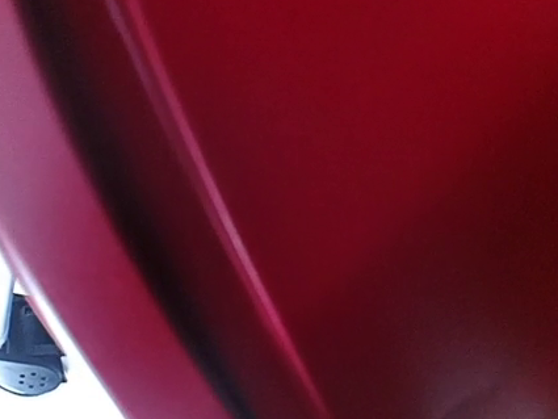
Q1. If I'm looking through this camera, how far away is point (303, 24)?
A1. 3.0 centimeters

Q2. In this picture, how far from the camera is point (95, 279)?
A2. 3.5 centimeters

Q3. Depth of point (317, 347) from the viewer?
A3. 3.9 centimeters

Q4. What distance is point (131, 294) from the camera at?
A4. 3.6 centimeters

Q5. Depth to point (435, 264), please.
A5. 3.8 centimeters

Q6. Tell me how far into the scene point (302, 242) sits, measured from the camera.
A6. 3.6 centimeters

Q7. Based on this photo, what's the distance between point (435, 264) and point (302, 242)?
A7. 1.2 centimeters

